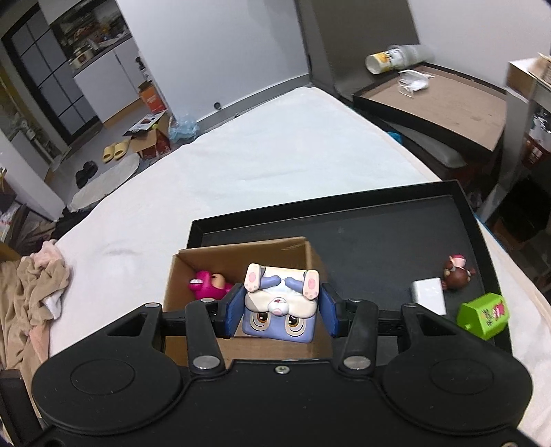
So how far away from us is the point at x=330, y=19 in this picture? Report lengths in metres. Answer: ~0.508 metres
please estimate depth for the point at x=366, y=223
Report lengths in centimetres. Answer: ~33.3 centimetres
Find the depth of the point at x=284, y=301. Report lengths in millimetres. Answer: ~120 millimetres
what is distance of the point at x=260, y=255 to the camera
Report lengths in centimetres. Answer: ~25.2 centimetres
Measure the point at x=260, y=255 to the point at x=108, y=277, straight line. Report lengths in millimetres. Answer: ~347 millimetres
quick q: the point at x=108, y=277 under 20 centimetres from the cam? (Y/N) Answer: N
